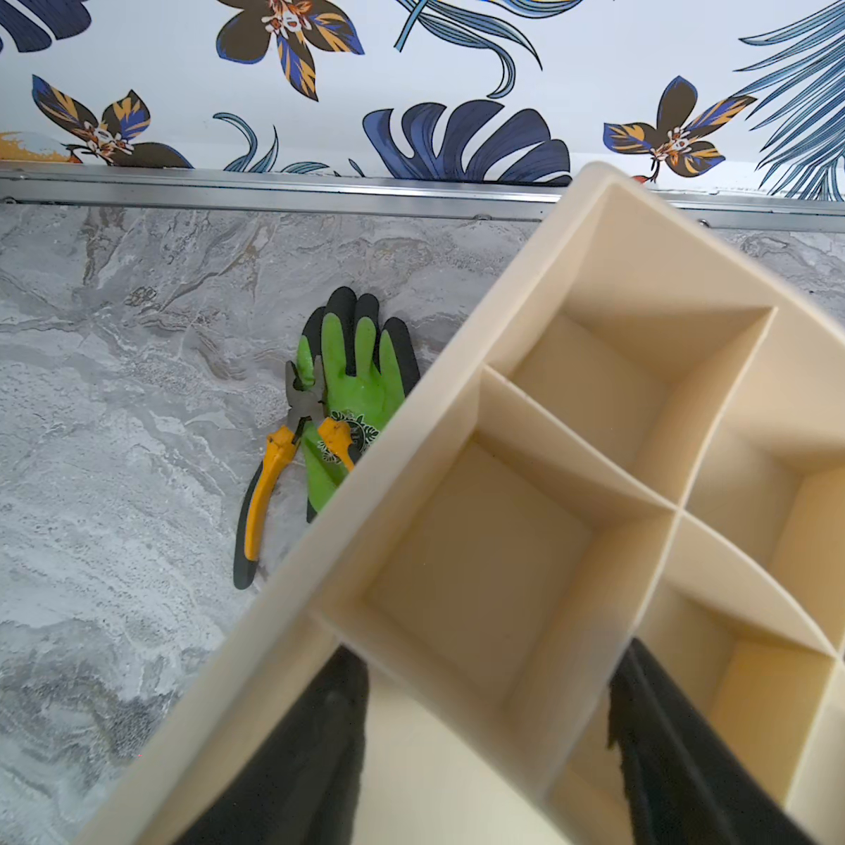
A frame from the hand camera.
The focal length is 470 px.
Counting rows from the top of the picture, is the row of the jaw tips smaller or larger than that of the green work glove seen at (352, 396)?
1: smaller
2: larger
2: larger

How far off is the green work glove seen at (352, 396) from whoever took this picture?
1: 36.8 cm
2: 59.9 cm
1: 36.8 cm

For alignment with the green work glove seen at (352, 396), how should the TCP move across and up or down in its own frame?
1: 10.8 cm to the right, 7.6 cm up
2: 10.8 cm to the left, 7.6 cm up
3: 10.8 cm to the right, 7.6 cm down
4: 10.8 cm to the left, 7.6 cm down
4: 10.8 cm to the left, 7.6 cm down

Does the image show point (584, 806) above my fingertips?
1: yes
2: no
2: no

